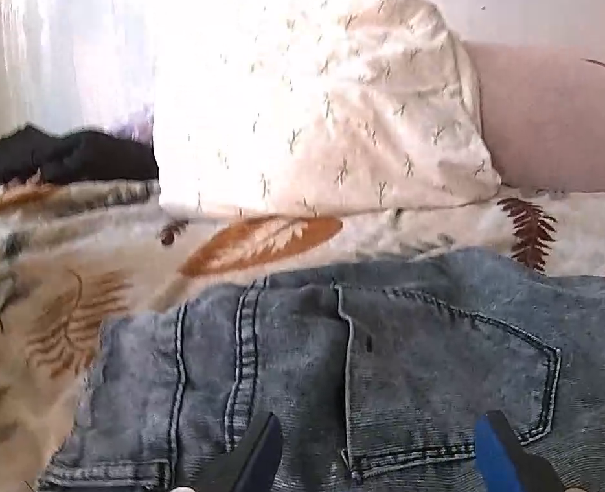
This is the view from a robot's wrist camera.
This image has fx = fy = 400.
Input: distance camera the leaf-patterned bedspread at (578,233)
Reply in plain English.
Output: Measured from the camera, the leaf-patterned bedspread at (578,233) is 13.4 inches away.
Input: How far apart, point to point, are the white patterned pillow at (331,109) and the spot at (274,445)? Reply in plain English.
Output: distance from the white patterned pillow at (331,109) to the spot at (274,445) is roughly 13.7 inches
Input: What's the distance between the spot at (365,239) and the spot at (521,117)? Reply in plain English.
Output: The spot at (521,117) lies at a distance from the spot at (365,239) of about 12.0 inches.
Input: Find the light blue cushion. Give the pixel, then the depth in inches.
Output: I can't answer that: there isn't a light blue cushion in the photo.
